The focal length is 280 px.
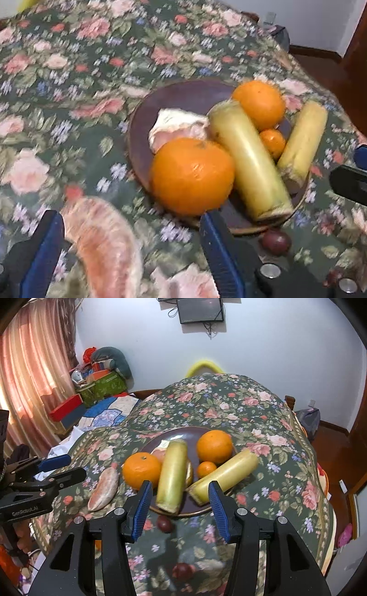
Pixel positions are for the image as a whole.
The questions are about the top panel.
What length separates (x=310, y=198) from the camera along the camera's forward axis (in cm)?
26.2

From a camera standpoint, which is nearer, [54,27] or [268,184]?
[268,184]

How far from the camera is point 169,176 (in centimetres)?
19.9

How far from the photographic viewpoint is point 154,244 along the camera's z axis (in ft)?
0.680

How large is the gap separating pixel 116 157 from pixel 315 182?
0.210 meters

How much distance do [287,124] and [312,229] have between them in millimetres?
125

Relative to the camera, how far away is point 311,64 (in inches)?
76.81

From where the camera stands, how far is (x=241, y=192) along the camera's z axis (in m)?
0.229

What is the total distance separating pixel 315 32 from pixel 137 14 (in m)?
1.900

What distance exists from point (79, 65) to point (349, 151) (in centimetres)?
42.8

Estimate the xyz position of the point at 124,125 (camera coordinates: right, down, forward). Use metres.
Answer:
(-0.060, -0.024, 0.282)

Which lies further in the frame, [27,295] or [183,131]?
[183,131]

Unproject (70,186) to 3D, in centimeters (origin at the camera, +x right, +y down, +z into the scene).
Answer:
(-9.4, 3.2, 22.0)

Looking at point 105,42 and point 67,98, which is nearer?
point 67,98

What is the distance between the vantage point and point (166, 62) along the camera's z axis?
1.505 ft

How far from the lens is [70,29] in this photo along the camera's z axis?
476mm

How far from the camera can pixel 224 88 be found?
0.329m
